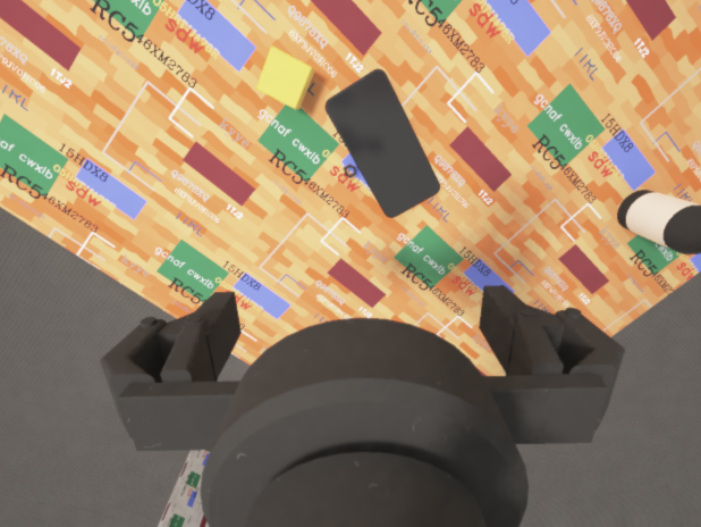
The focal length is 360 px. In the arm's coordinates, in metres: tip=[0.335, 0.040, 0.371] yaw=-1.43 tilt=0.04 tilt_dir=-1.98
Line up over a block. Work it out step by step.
Block: at (285, 78)
Where the gripper would land: (347, 177)
Offset right in the image ≈ -0.054 m
Offset up in the image ≈ 0.098 m
Image right, in the arm's axes = (cos(yaw), sin(yaw)) = (cos(-1.43), sin(-1.43)) = (0.140, -0.990)
Image up, in the arm's axes = (-sin(yaw), cos(yaw)) = (0.990, 0.140)
Move = offset right × image right + offset up × image up = -0.054 × (0.140, -0.990) + 0.098 × (0.990, 0.140) = (0.089, 0.067) m
New position = tip + move = (0.335, 0.040) + (0.089, 0.067) = (0.424, 0.107) m
Length of the move = √(0.089² + 0.067²) = 0.111 m
Lined up already (within 0.02 m)? 0.111 ≥ 0.02, so no
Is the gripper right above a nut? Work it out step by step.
Nut: at (349, 175)
Where the gripper would land: (347, 177)
Offset right in the image ≈ 0.003 m
Offset up in the image ≈ 0.004 m
Image right, in the arm's axes = (cos(yaw), sin(yaw)) = (cos(-1.43), sin(-1.43)) = (0.140, -0.990)
Image up, in the arm's axes = (-sin(yaw), cos(yaw)) = (0.990, 0.140)
Move = offset right × image right + offset up × image up = 0.003 × (0.140, -0.990) + 0.004 × (0.990, 0.140) = (0.004, -0.002) m
New position = tip + move = (0.335, 0.040) + (0.004, -0.002) = (0.339, 0.038) m
Length of the move = √(0.004² + (-0.002)²) = 0.004 m
Lined up (within 0.02 m)? 0.004 < 0.02, so yes
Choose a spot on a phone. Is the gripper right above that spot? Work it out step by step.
Phone: at (382, 143)
Where the gripper would land: (347, 177)
Offset right in the image ≈ 0.038 m
Offset up in the image ≈ 0.036 m
Image right, in the arm's axes = (cos(yaw), sin(yaw)) = (cos(-1.43), sin(-1.43)) = (0.140, -0.990)
Image up, in the arm's axes = (-sin(yaw), cos(yaw)) = (0.990, 0.140)
Move = offset right × image right + offset up × image up = 0.038 × (0.140, -0.990) + 0.036 × (0.990, 0.140) = (0.041, -0.033) m
New position = tip + move = (0.335, 0.040) + (0.041, -0.033) = (0.376, 0.007) m
Length of the move = √(0.041² + (-0.033)²) = 0.053 m
Lined up (within 0.02 m)? 0.053 ≥ 0.02, so no
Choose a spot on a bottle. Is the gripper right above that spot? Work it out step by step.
Bottle: at (681, 225)
Where the gripper would land: (347, 177)
Offset right in the image ≈ 0.321 m
Offset up in the image ≈ -0.042 m
Image right, in the arm's axes = (cos(yaw), sin(yaw)) = (cos(-1.43), sin(-1.43)) = (0.140, -0.990)
Image up, in the arm's axes = (-sin(yaw), cos(yaw)) = (0.990, 0.140)
Move = offset right × image right + offset up × image up = 0.321 × (0.140, -0.990) + (-0.042) × (0.990, 0.140) = (0.003, -0.324) m
New position = tip + move = (0.335, 0.040) + (0.003, -0.324) = (0.338, -0.284) m
Length of the move = √(0.003² + (-0.324)²) = 0.324 m
Lined up (within 0.02 m)? 0.324 ≥ 0.02, so no
